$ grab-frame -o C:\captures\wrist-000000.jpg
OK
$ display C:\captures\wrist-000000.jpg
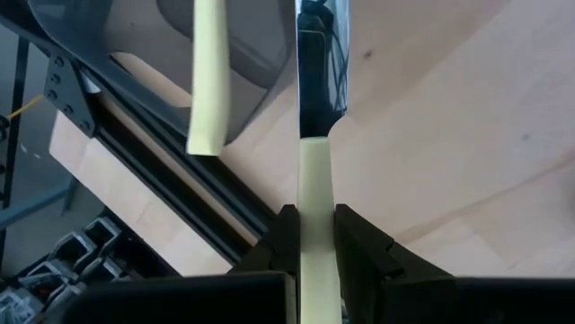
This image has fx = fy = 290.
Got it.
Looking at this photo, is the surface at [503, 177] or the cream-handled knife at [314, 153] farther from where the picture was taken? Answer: surface at [503, 177]
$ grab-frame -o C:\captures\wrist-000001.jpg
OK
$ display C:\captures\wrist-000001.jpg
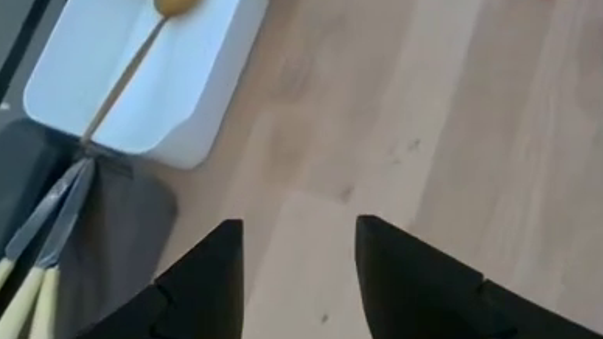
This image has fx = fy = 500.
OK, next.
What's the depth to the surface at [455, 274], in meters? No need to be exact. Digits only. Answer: 0.08
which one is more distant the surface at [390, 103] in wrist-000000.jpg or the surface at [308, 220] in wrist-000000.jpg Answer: surface at [390, 103] in wrist-000000.jpg
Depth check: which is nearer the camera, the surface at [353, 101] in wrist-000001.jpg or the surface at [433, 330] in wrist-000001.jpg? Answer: surface at [433, 330] in wrist-000001.jpg
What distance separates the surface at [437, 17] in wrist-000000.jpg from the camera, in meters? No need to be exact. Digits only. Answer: 0.16
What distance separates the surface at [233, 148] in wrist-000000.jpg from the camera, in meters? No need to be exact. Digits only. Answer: 0.25
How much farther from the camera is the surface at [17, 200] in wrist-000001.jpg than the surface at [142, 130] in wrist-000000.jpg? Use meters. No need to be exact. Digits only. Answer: 0.12
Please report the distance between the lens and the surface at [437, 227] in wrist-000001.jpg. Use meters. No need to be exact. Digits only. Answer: 0.36
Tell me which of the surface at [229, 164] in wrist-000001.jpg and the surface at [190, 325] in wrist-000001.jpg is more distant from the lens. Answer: surface at [229, 164] in wrist-000001.jpg
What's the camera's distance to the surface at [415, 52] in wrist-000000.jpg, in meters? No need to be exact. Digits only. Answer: 0.17
